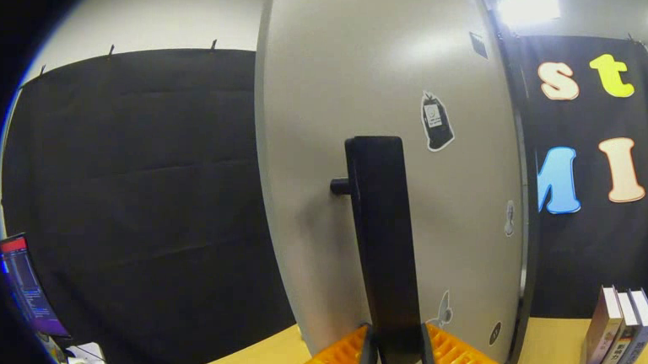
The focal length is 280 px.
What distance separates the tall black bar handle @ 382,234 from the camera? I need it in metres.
around 0.12 m
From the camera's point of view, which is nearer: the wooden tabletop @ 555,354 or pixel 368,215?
pixel 368,215
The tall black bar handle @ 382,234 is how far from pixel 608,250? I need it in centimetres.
around 121 cm
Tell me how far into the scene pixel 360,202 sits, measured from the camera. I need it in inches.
around 5 in
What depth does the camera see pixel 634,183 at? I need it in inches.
around 23 in
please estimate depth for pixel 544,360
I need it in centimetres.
around 32 cm
